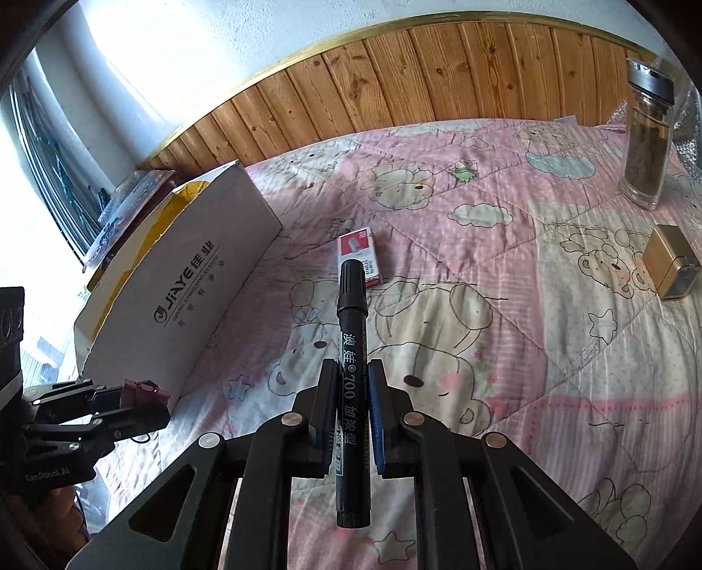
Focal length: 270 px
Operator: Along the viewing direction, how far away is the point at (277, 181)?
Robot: Approx. 48.6 centimetres
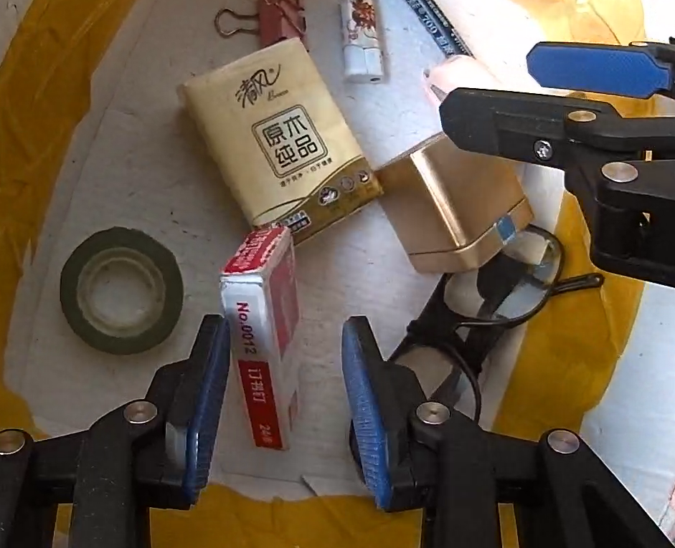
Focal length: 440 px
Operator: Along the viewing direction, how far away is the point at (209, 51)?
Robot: Approx. 16.7 centimetres
